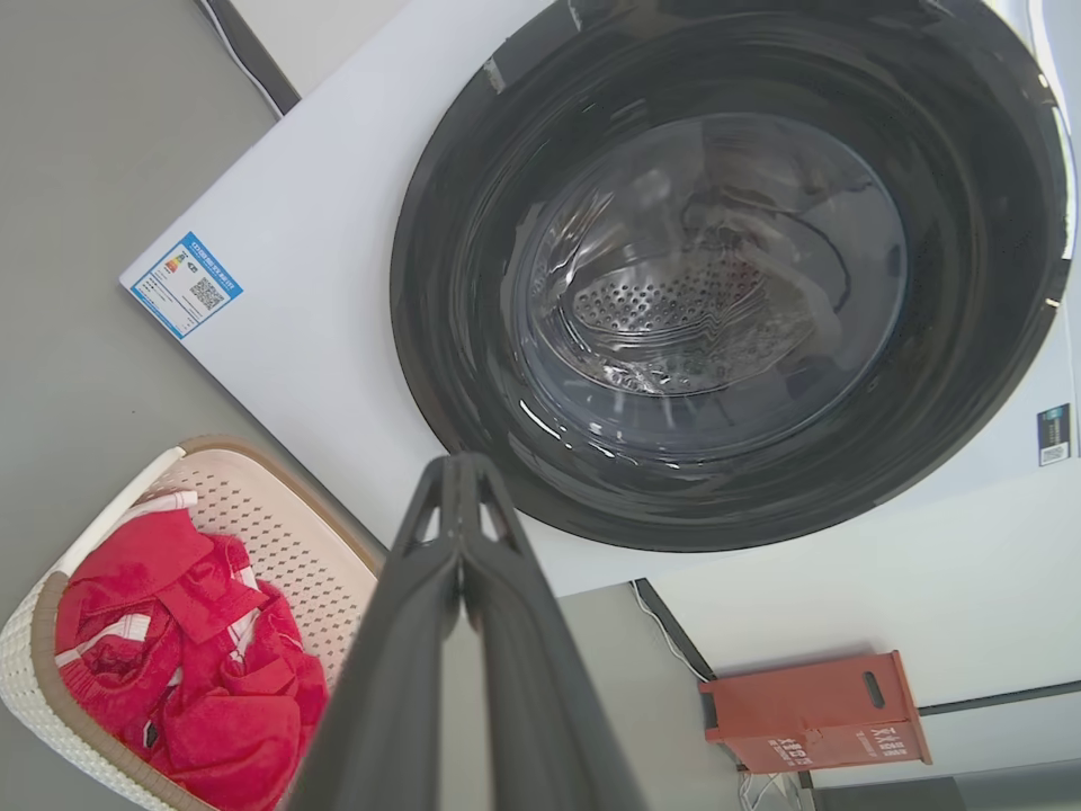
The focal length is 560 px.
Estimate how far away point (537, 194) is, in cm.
43.9
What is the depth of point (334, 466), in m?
0.663
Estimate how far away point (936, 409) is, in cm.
45.6
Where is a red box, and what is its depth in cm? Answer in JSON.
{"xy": [815, 716], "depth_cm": 165.6}
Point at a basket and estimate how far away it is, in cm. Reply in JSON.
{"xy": [311, 555], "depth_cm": 55.4}
